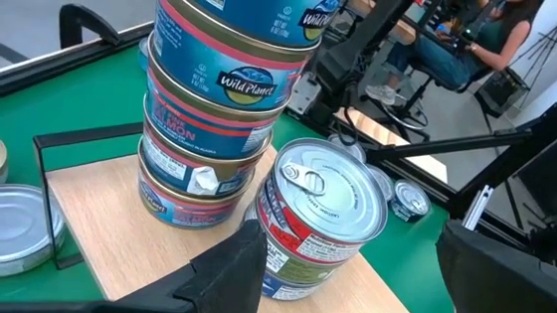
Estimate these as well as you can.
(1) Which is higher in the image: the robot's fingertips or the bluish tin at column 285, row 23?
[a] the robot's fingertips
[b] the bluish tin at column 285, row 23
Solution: b
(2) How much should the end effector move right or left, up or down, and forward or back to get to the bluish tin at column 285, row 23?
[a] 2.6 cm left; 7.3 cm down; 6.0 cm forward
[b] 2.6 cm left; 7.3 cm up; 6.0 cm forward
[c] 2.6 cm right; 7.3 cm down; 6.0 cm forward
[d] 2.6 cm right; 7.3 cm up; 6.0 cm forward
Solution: b
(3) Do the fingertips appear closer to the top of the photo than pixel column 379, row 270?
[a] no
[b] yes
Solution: b
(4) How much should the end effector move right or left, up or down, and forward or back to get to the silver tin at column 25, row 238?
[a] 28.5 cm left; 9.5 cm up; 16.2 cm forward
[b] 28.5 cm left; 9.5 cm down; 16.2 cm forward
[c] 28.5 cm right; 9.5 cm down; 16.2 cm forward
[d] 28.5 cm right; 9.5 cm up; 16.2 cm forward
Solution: b
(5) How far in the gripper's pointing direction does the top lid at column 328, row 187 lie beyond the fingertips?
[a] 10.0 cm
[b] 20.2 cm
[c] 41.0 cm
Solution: a
